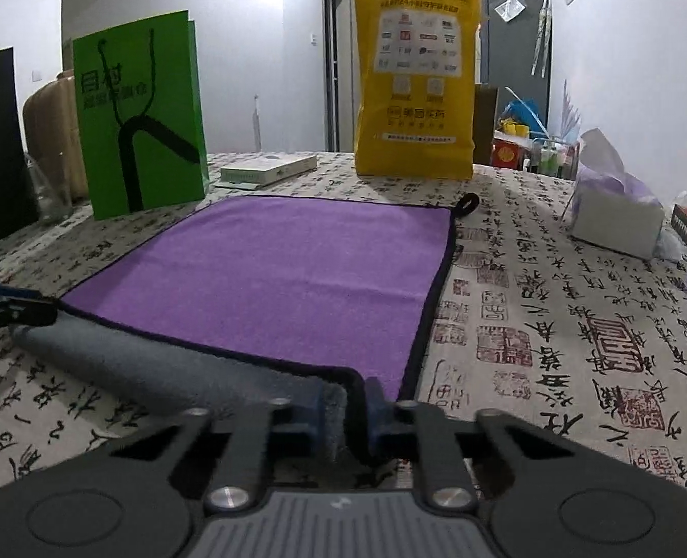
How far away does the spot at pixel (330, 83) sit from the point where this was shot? Approx. 3518 millimeters
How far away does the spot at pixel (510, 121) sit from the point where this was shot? Approx. 2382 millimeters
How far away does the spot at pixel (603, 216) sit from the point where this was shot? Approx. 325 millimeters
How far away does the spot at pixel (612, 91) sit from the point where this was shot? Approx. 1128 millimeters
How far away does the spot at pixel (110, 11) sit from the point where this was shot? Approx. 2612 millimeters
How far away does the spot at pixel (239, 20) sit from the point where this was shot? Approx. 2471 millimeters
